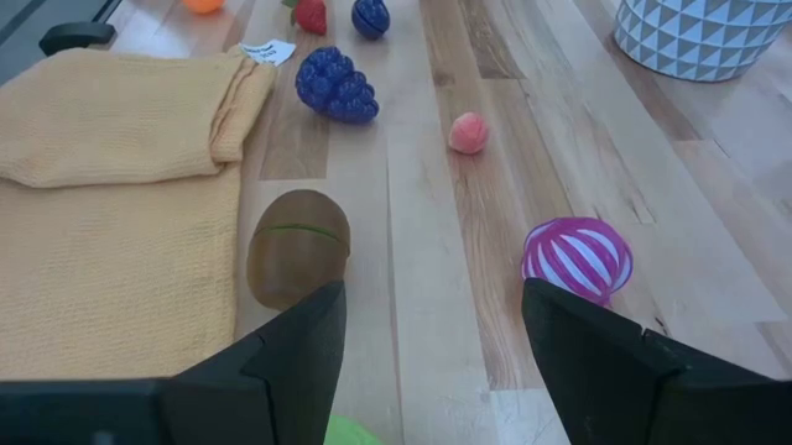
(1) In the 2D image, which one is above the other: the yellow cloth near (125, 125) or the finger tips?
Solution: The yellow cloth near (125, 125)
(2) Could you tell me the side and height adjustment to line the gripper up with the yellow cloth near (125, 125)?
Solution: Left: 0.200 meters, up: 0.024 meters
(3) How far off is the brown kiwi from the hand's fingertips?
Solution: 0.102 meters
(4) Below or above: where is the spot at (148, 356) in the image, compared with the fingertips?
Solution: Below
